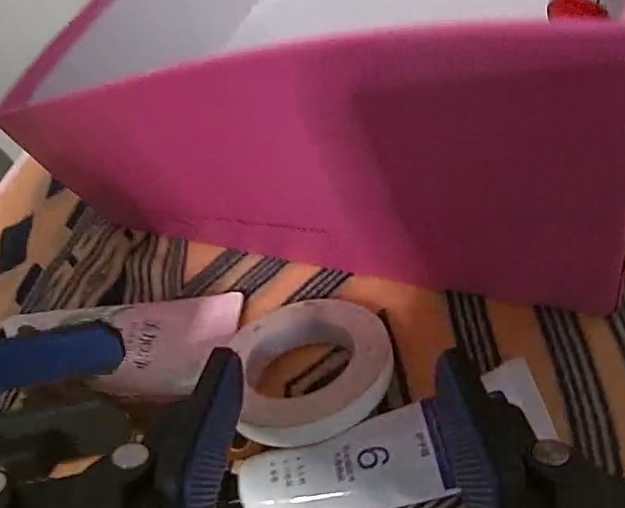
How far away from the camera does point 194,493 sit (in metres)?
0.08

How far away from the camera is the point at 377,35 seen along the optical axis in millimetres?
83

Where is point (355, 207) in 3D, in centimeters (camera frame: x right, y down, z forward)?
(1.2, -1.3, 14.2)

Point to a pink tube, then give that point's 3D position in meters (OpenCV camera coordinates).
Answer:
[170,336], at (-0.058, 0.034, 0.195)

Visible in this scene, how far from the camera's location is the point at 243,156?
142mm

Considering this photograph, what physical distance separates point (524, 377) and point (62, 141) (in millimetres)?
207

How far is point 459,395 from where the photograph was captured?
0.10 m

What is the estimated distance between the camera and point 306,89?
0.339 ft

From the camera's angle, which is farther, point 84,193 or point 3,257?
point 3,257

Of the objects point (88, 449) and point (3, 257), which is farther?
point (3, 257)

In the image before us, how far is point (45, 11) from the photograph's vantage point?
62.6 cm

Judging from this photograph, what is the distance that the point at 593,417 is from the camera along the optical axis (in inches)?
4.69

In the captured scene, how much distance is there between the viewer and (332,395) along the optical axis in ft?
0.46

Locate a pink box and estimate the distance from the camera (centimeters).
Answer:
(395, 167), 11.6 centimeters

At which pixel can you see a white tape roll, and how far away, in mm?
[316, 370], 172 mm

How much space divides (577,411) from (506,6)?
0.22 metres

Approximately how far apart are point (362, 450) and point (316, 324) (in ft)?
0.17

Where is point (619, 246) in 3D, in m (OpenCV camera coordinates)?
(0.075, -0.001, 0.103)

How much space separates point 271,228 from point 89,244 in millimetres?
169

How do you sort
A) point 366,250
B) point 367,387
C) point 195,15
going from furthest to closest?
point 195,15 → point 366,250 → point 367,387
